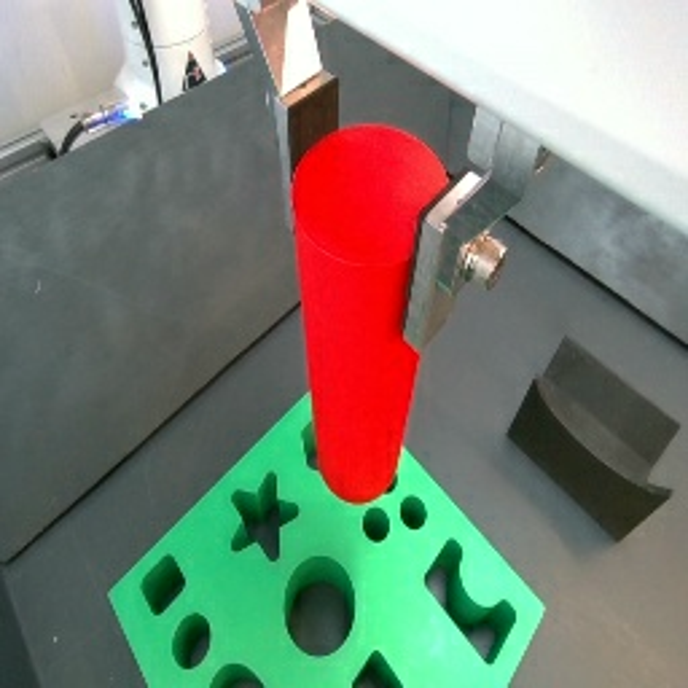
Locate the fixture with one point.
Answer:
(597, 434)

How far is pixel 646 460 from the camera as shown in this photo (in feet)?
1.375

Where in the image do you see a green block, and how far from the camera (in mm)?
(232, 600), 308 mm

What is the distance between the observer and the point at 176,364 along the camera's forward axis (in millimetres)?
433

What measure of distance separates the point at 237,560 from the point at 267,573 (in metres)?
0.025

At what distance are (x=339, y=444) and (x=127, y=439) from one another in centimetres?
29.2

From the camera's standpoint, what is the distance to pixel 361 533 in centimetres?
33.4

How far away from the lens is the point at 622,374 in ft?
1.568

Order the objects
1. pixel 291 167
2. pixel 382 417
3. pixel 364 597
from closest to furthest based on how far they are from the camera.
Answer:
pixel 291 167
pixel 382 417
pixel 364 597

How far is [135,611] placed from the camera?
0.993ft

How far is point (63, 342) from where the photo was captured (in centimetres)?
37.6

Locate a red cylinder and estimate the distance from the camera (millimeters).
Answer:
(358, 310), 139 millimeters

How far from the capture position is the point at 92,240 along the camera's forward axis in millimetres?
388

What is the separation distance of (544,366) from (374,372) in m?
0.391

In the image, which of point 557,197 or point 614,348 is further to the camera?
point 557,197

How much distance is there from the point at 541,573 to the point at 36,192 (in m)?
0.512

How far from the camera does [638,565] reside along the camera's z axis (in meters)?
0.375

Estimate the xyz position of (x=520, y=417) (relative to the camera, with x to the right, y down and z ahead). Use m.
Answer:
(0.182, 0.053, 0.414)

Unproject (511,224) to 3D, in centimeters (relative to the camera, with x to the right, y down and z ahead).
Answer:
(25.3, -13.2, 60.3)

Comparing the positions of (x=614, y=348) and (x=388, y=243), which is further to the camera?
(x=614, y=348)
